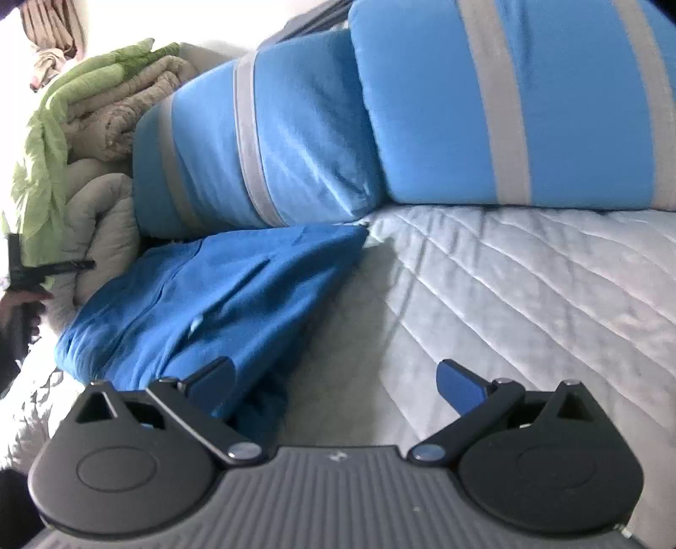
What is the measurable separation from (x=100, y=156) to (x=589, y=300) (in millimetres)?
891

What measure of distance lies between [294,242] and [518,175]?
0.268 metres

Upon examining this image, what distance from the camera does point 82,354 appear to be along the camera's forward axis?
0.295m

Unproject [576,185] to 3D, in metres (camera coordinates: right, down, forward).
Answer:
(0.267, -0.116, 0.265)

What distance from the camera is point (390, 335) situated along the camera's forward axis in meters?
0.277

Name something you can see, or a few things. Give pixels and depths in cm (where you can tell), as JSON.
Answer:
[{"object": "mattress", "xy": [528, 296], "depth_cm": 24.6}, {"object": "blue garment", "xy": [203, 296]}]

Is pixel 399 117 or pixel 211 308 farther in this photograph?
pixel 399 117

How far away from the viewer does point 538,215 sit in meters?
0.312

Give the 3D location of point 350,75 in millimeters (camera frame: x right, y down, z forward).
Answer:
(17, -279, 346)

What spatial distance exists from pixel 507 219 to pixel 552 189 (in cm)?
6.9

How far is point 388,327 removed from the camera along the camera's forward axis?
0.283 metres

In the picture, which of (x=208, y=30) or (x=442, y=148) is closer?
(x=442, y=148)

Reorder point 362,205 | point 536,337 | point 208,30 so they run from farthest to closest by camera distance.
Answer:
point 208,30 > point 362,205 > point 536,337

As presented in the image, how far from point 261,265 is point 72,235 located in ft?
1.739

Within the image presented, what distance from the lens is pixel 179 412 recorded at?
6.9cm

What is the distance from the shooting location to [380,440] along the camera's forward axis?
0.205m

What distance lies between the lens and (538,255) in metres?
0.278

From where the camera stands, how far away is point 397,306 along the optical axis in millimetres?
299
